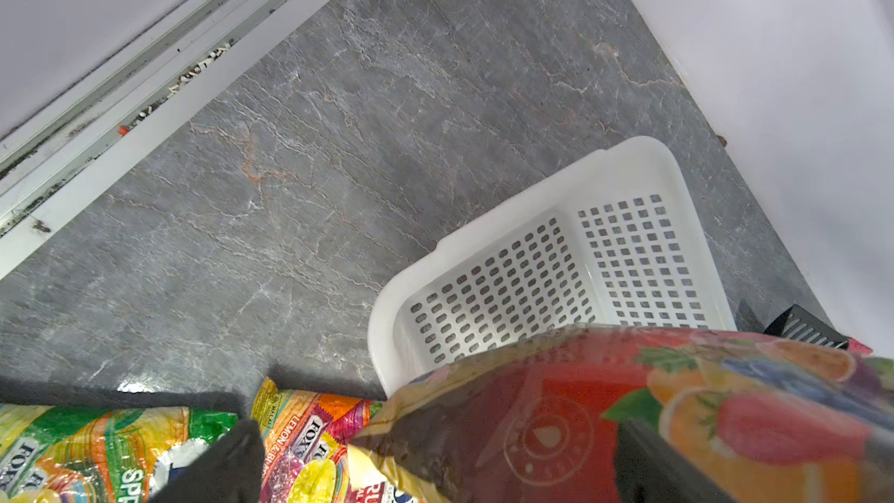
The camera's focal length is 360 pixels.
Work out where to send the fingers, relative to themselves, to reach the bag at (49, 473).
=> left by 230 millimeters, down by 130 millimeters, forward by 71 millimeters
What is the remaining forward travel for the fingers to reach the white basket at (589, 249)?
=> 261 millimeters
Does aligning the hand with the white basket involve moving right? (yes/no)
=> yes
